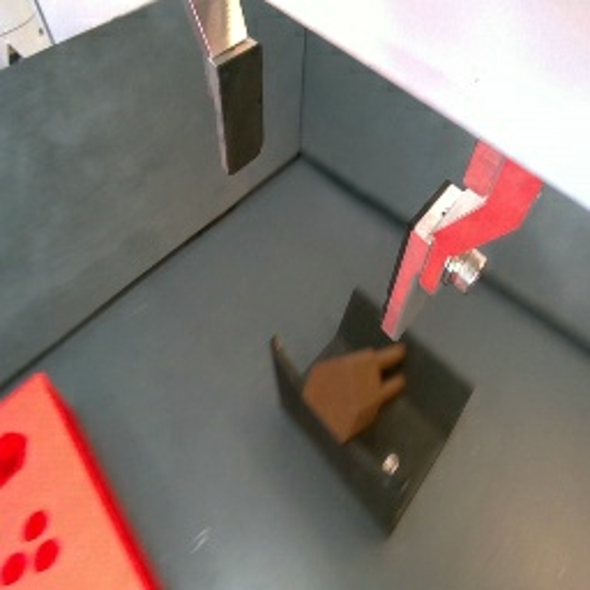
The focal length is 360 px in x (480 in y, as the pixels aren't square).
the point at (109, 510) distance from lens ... 9.9 inches
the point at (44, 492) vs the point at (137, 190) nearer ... the point at (44, 492)
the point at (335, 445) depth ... 10.3 inches
